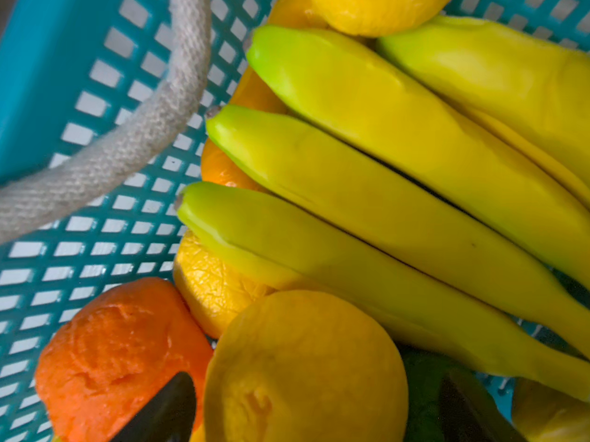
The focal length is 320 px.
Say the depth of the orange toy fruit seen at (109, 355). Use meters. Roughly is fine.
about 0.11 meters
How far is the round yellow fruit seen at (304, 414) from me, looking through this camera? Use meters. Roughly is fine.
about 0.08 meters
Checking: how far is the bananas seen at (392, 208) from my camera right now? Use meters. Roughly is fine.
about 0.12 meters
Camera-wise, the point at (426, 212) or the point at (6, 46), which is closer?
the point at (6, 46)
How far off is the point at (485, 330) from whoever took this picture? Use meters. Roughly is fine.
about 0.12 meters
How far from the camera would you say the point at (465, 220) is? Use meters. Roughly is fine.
about 0.12 meters
